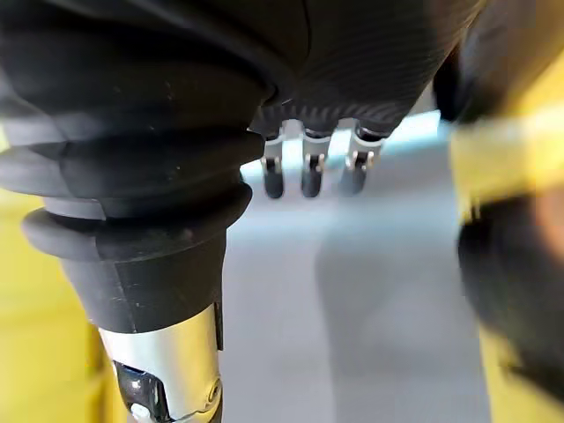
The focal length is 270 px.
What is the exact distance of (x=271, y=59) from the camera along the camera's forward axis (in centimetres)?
5.4

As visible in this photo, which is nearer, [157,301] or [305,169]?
[157,301]

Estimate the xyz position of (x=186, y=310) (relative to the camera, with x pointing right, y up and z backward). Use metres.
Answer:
(-0.024, -0.024, -0.072)

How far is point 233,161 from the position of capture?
2.38 inches

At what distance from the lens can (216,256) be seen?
7.2 centimetres

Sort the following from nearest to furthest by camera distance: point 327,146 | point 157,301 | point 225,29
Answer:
point 225,29 → point 157,301 → point 327,146

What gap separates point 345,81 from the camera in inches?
2.97

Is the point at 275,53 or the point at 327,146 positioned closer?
the point at 275,53

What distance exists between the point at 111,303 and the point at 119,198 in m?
0.03

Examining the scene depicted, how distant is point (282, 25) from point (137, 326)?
76 millimetres

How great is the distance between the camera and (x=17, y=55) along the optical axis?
3.5 centimetres

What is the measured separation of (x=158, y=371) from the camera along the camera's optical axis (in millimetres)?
76

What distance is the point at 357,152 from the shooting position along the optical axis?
0.490 ft

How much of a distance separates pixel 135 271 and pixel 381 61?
80 mm

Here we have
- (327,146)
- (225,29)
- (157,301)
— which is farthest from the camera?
(327,146)

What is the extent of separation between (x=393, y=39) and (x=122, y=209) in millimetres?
71

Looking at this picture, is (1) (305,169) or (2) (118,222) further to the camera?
(1) (305,169)

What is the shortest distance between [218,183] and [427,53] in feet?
0.20

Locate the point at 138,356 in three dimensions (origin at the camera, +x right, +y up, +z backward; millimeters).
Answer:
(-37, -37, -73)

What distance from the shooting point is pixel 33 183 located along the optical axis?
1.89 inches

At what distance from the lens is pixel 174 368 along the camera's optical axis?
0.08 m

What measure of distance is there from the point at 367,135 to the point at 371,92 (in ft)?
0.17

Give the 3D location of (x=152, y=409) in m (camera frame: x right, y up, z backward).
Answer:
(-0.037, -0.057, -0.081)
